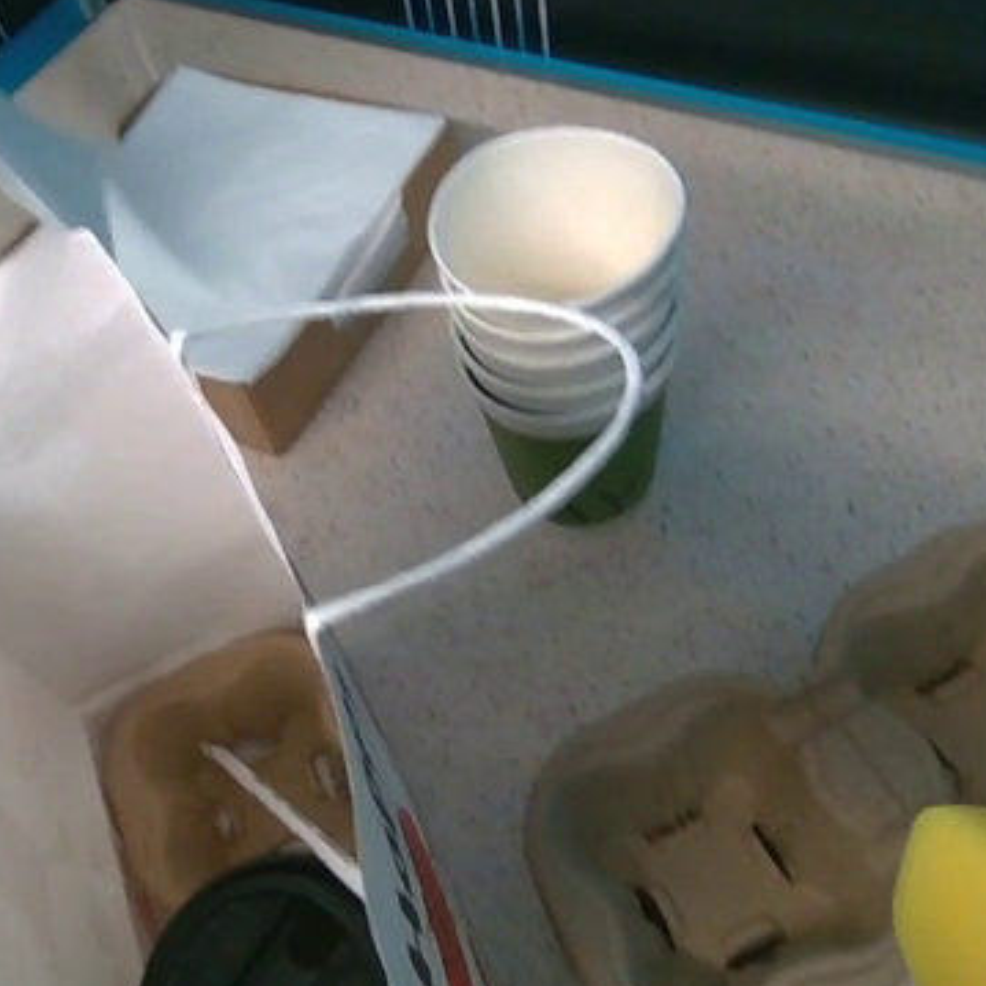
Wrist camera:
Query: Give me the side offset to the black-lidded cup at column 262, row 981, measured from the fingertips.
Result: 26 mm left
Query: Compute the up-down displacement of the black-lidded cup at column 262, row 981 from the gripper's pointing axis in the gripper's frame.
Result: 188 mm down
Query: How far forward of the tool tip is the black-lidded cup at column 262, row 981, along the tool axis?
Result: 135 mm
